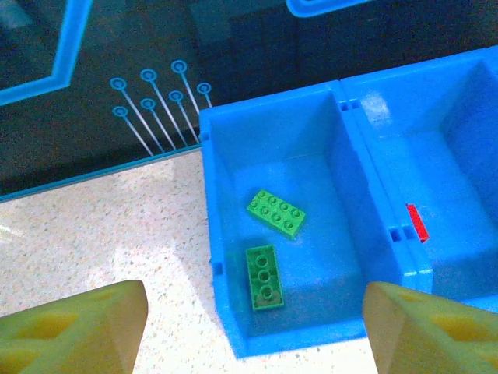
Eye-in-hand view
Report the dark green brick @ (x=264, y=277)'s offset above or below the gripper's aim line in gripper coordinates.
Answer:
Down: 16.5 centimetres.
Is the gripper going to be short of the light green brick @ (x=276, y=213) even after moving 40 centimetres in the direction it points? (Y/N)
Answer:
N.
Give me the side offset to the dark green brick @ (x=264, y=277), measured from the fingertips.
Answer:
Right: 1.3 centimetres.
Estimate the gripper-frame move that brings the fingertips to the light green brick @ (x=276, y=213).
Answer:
Right: 2.7 centimetres; down: 11.6 centimetres; forward: 23.4 centimetres.
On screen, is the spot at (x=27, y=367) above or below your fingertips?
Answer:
Below.
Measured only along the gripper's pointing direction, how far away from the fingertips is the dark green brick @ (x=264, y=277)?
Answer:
18.1 centimetres.
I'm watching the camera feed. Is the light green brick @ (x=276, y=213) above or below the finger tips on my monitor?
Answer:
Above.
